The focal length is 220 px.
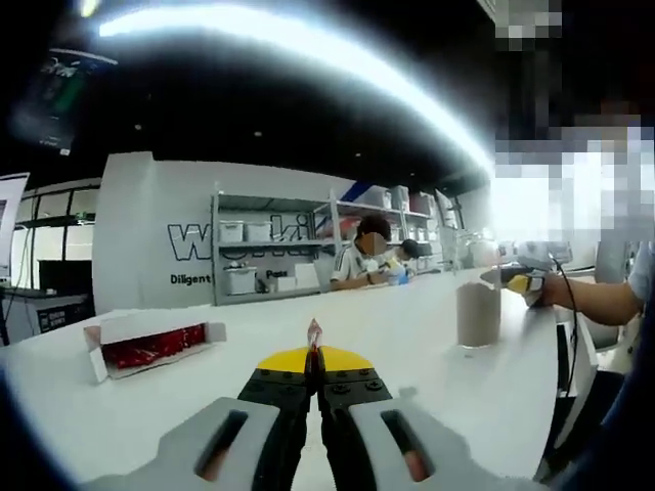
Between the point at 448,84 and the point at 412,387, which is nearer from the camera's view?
the point at 412,387

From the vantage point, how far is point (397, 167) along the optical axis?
11.882ft

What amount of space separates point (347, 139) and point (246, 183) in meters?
1.552

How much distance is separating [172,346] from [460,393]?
1.397 ft

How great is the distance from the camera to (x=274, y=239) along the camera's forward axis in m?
2.957

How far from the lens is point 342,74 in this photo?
1.607 meters

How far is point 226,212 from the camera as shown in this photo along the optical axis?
8.540ft

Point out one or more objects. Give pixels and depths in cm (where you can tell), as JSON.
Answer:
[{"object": "white table", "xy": [399, 338], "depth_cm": 34.6}, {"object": "glass cup", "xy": [478, 312]}, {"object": "thin red coffee pouch", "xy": [314, 332]}]

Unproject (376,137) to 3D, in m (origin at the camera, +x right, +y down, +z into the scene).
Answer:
(0.767, -1.580, 2.743)

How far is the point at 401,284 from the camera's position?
125.9 cm

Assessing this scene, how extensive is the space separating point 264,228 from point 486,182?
5138mm

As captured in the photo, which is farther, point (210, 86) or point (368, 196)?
point (368, 196)

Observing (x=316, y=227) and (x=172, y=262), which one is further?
(x=316, y=227)

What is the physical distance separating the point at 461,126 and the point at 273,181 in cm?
298.4

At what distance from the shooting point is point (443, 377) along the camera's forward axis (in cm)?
17.9

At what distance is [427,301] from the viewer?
24.79 inches

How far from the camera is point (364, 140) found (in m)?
2.806

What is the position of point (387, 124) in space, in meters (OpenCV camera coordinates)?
(0.864, -1.647, 2.448)
